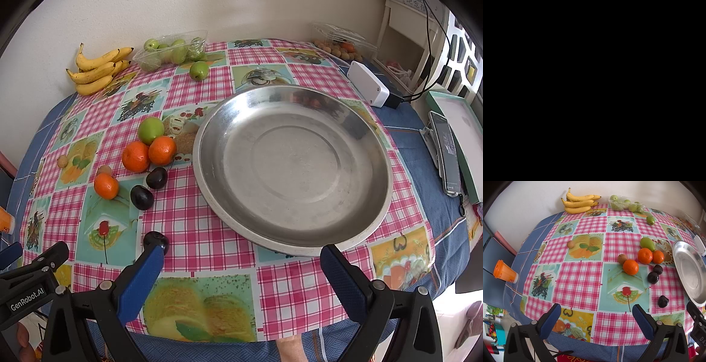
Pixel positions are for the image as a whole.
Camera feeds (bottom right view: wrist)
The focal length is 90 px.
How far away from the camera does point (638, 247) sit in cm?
21.9

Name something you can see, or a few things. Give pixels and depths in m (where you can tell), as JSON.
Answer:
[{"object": "green mango", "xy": [647, 244], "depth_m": 0.181}, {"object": "small brown kiwi", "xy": [622, 259], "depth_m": 0.189}, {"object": "orange cup", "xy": [504, 272]}, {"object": "small tan fruit", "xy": [570, 244], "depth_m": 0.244}, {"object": "wide steel dish", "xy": [676, 259]}]

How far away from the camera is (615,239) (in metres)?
0.243

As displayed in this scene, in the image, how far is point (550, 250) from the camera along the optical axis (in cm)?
28.5

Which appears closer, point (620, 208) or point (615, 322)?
point (615, 322)

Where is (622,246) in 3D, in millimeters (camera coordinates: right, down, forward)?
(77, -95, 229)

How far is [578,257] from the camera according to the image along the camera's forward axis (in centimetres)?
24.1

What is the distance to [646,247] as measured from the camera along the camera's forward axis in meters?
0.185

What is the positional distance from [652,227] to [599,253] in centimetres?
25.9

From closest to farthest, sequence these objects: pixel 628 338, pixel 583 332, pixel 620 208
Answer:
pixel 628 338, pixel 583 332, pixel 620 208

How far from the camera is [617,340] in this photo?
0.464 ft

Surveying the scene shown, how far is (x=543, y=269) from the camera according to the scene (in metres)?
0.253

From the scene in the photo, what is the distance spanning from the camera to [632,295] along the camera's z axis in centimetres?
17.4

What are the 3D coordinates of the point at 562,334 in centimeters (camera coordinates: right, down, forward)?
(-8.1, 13.5, 16.5)

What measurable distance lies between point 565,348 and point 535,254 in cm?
36.9

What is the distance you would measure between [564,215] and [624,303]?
0.571 meters

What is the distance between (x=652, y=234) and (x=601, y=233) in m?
0.188

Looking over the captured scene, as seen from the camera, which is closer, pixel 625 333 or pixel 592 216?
pixel 625 333
